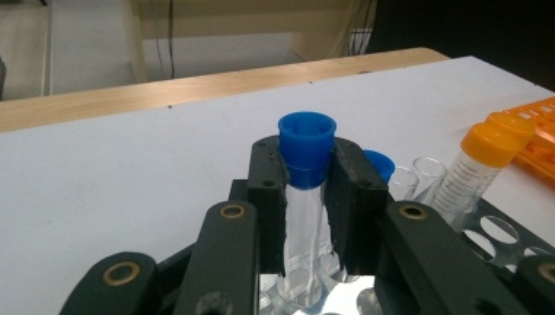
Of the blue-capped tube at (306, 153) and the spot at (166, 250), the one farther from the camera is the spot at (166, 250).
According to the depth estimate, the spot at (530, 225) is 28.6 centimeters from the camera.
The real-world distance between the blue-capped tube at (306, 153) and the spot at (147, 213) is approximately 18.6 centimeters.
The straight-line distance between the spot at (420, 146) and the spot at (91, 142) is 34.7 centimeters.
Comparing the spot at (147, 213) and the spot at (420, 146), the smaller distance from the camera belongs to the spot at (147, 213).
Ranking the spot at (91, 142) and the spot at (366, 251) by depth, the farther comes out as the spot at (91, 142).
